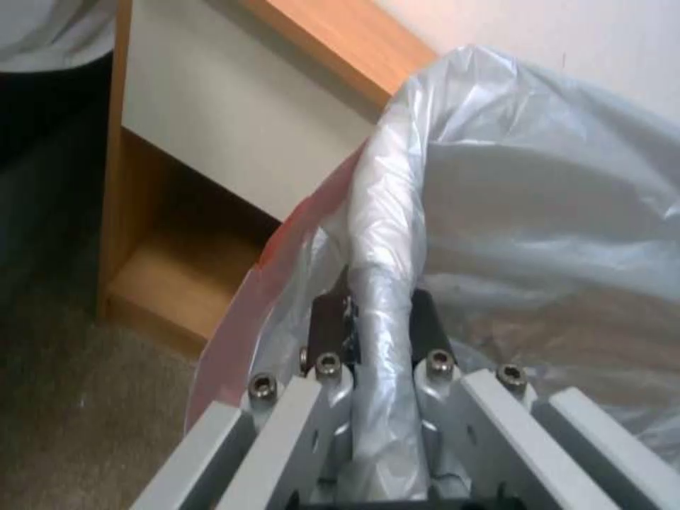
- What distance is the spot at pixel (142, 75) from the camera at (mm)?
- 346 mm.
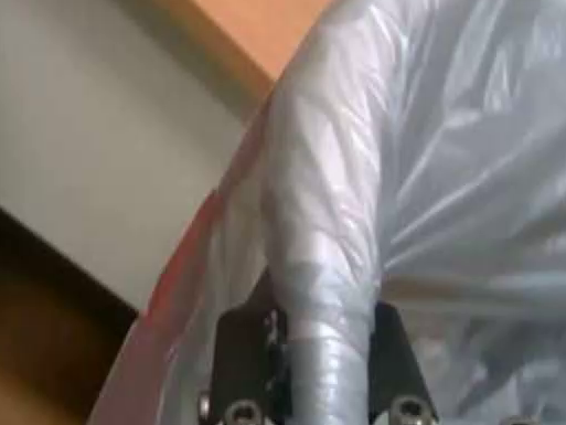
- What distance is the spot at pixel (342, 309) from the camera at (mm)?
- 111 mm.
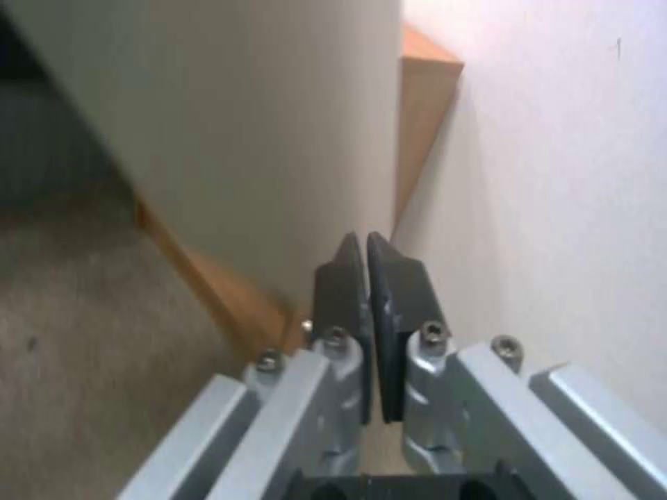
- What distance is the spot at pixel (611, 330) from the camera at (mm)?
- 532 mm.
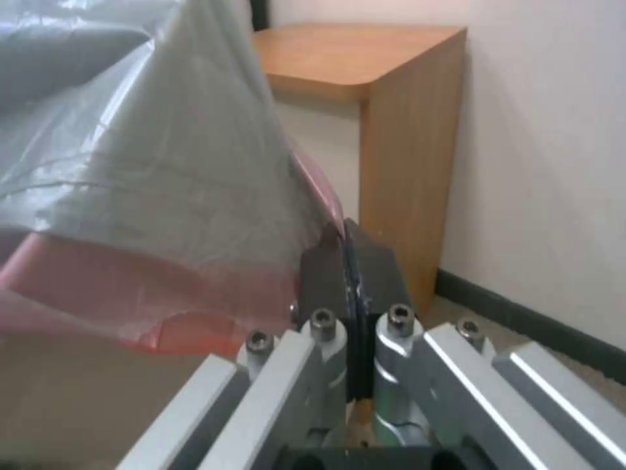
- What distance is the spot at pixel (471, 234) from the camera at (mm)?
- 659 mm.
